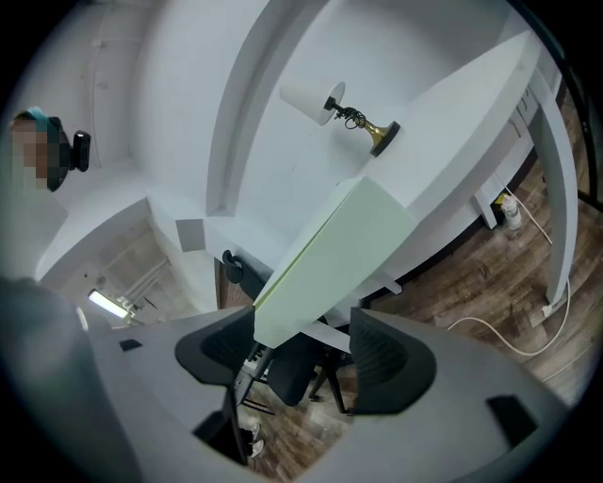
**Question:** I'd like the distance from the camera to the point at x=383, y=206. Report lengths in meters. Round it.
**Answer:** 0.09

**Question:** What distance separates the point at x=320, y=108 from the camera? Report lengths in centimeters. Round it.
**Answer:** 34

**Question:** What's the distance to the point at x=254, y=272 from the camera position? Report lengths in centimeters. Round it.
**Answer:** 78

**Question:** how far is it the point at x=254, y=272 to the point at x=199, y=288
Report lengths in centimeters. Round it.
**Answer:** 251

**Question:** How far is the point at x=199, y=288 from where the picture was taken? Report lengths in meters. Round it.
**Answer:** 2.39

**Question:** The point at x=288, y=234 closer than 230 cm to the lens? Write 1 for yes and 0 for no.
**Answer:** 1

